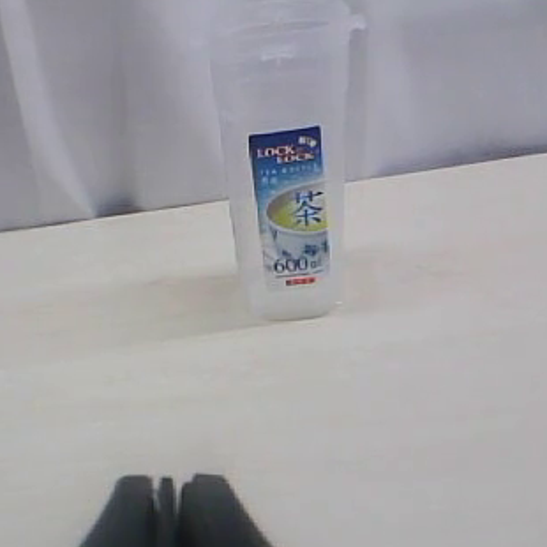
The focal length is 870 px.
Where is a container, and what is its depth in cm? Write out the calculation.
Pixel: (293, 175)
Edges: (267, 318), (291, 1)
Size in the image = √((291 − 267)² + (318 − 1)²) = 318 px
True size ≈ 18.2 cm
Distance = focal length × true size / size in the image = 870 × 18.2 / 318 = 49.8 cm
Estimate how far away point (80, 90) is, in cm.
62.4
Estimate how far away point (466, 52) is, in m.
0.64
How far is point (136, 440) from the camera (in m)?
0.44
